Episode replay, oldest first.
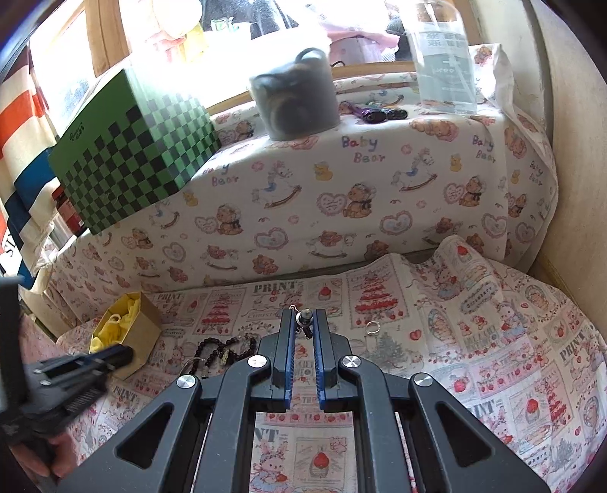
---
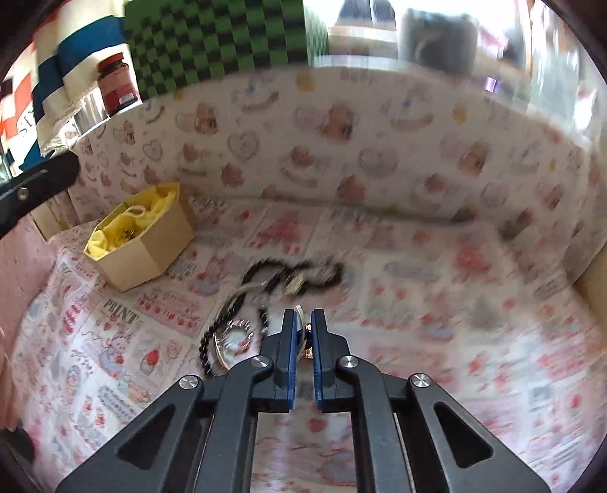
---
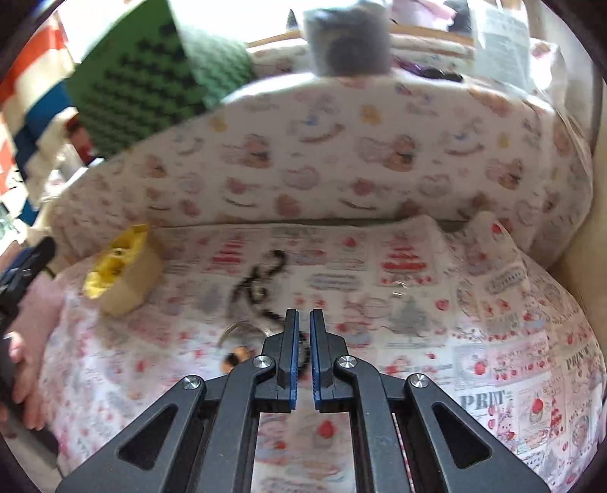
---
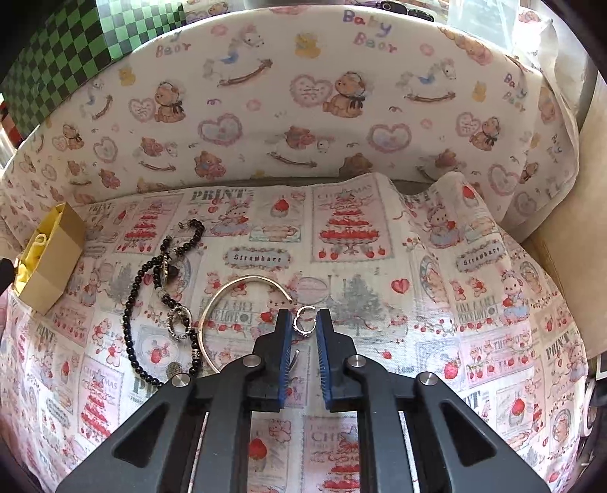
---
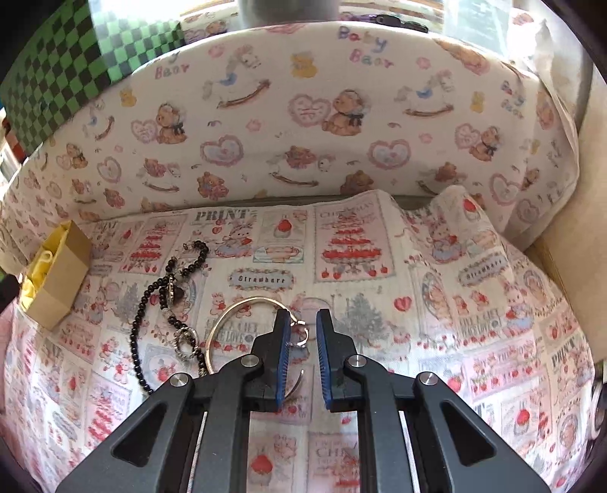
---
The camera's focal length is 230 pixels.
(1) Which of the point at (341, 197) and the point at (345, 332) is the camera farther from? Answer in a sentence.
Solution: Of the point at (341, 197) and the point at (345, 332), the one farther from the camera is the point at (341, 197).
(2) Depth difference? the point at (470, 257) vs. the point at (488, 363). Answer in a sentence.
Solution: Along the optical axis, the point at (470, 257) is offset behind the point at (488, 363) by 0.036 meters.
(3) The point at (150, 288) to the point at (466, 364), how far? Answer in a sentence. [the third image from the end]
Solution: A straight line from the point at (150, 288) to the point at (466, 364) would be 0.307 meters long.
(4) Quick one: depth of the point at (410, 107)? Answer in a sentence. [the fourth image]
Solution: The depth at the point at (410, 107) is 0.135 meters.
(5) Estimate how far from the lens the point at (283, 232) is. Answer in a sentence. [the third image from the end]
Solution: The point at (283, 232) has a depth from the camera of 0.255 meters.
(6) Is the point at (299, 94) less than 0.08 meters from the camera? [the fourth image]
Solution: No
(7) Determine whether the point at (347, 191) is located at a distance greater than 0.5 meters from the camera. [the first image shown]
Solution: No
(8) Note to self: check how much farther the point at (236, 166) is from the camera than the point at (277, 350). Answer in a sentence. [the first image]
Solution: The point at (236, 166) sits deeper in the scene than the point at (277, 350), by 0.111 meters.
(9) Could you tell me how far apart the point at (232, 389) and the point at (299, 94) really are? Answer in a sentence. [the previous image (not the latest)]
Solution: Taking depth into account, the point at (232, 389) and the point at (299, 94) are 0.171 meters apart.
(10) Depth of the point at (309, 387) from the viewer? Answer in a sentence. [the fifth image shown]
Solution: In camera coordinates, the point at (309, 387) has a depth of 0.114 meters.
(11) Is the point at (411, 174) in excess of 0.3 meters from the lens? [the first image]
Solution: No
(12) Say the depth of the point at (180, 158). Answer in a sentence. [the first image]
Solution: Looking through the camera, the point at (180, 158) is about 0.188 meters away.
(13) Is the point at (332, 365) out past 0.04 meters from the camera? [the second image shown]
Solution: Yes
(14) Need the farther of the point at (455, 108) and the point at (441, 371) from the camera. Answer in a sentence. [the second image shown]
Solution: Between the point at (455, 108) and the point at (441, 371), the object deeper in the scene is the point at (455, 108).
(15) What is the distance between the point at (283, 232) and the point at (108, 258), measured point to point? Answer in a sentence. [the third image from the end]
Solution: The real-world distance between the point at (283, 232) and the point at (108, 258) is approximately 0.246 meters.
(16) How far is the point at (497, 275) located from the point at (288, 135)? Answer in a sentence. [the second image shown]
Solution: Measured point to point, the point at (497, 275) and the point at (288, 135) are 0.229 meters apart.
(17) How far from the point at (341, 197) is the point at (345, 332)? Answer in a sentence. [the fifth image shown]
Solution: A straight line from the point at (345, 332) to the point at (341, 197) would be 0.121 meters long.
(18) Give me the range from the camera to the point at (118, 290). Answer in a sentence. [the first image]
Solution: The distance between the lens and the point at (118, 290) is 0.330 meters.
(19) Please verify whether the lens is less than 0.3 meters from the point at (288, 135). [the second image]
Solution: Yes
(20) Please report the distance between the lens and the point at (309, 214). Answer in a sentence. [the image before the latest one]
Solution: Seen from the camera, the point at (309, 214) lies at a depth of 0.171 meters.
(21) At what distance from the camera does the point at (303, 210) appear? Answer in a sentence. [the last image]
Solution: The point at (303, 210) lies at roughly 0.193 meters from the camera.
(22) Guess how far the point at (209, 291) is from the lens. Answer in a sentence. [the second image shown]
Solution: The distance between the lens and the point at (209, 291) is 0.170 meters.
